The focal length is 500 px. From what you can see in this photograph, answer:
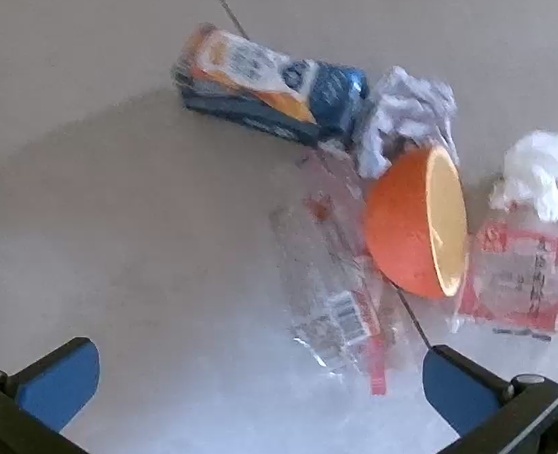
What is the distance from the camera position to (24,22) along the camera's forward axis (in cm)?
37.4

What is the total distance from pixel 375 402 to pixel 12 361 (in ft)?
0.72

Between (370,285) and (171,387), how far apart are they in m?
0.13

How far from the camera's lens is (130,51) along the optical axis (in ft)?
1.16

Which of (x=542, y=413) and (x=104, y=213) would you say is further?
(x=104, y=213)

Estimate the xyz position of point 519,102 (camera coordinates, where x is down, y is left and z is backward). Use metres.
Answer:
(-0.087, -0.169, -0.320)

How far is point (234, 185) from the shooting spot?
0.31m

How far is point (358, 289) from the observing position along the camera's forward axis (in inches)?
11.14

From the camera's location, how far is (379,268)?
282 millimetres

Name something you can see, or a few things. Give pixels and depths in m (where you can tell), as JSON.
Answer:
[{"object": "blue-and-orange box", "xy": [267, 81], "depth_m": 0.278}, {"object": "clear wrapper", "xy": [335, 293]}, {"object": "white tissue", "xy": [538, 166], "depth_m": 0.281}, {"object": "orange half shell", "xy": [415, 231], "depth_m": 0.248}, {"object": "red-and-white packet", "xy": [527, 283], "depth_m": 0.269}]

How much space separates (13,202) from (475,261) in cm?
30.0

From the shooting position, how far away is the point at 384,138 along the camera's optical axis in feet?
0.94

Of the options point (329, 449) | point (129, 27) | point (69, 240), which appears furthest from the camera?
point (129, 27)

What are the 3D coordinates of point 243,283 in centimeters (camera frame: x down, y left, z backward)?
(3.2, 2.0, -28.9)

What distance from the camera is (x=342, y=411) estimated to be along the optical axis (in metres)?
0.26

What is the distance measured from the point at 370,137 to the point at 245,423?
17.3cm

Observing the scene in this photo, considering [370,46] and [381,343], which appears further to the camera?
[370,46]

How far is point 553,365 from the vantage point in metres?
0.26
